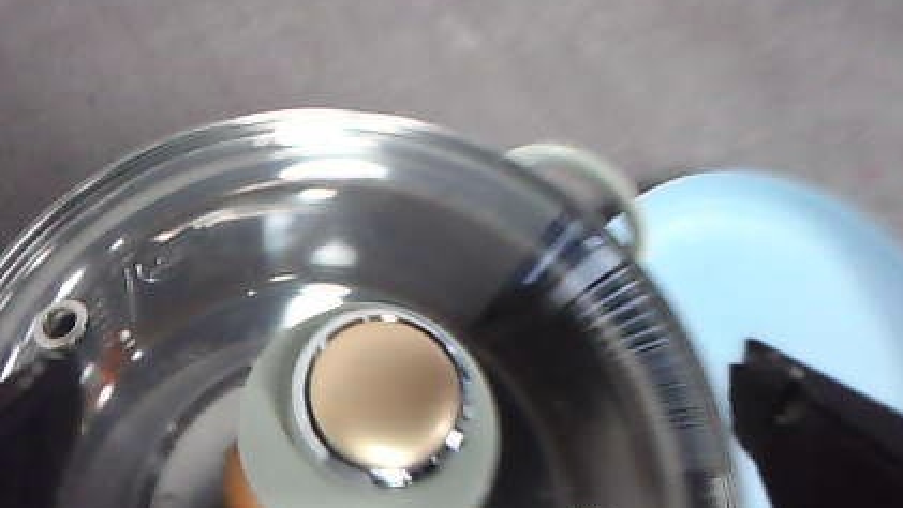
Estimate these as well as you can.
in-plane offset from the gripper's centerline to the lid near [402, 446]: 0.2cm to the left and 7.6cm down
TCP to the blue plate near [753, 254] along tool axis: 35.2cm
tool tip to the lid near [402, 446] along axis: 9.0cm
L/R of the blue plate near [753, 254] w.r.t. gripper: right
